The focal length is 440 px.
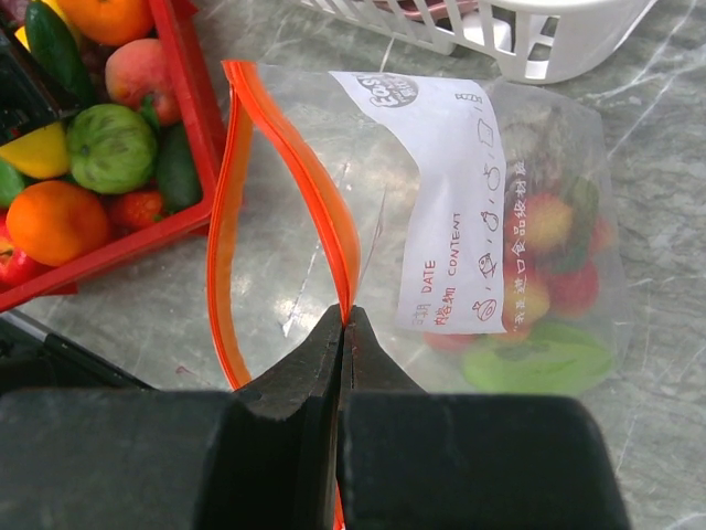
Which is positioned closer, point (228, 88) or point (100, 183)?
point (100, 183)

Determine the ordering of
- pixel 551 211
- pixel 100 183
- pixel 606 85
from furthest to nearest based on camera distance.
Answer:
pixel 100 183 → pixel 606 85 → pixel 551 211

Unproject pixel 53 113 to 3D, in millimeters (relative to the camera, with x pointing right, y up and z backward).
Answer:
(-220, 107, -305)

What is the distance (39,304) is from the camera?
0.482 metres

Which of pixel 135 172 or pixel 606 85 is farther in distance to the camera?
pixel 135 172

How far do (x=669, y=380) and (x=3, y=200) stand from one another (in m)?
0.596

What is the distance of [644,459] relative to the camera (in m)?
0.317

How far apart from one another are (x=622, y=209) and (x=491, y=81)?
14.3 cm

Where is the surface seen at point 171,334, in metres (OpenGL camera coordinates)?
(-0.191, -0.071, -0.433)

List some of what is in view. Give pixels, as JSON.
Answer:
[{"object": "clear zip-top bag", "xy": [441, 221]}, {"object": "orange-red zipper", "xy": [292, 166]}]

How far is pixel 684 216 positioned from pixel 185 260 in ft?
1.400

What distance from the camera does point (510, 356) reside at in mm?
323

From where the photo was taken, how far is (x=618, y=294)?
321mm

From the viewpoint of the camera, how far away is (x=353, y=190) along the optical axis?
37.7cm

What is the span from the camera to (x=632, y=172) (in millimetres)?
322

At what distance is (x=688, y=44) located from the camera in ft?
1.025

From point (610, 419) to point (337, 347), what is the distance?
1.009 feet

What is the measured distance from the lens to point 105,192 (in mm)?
370
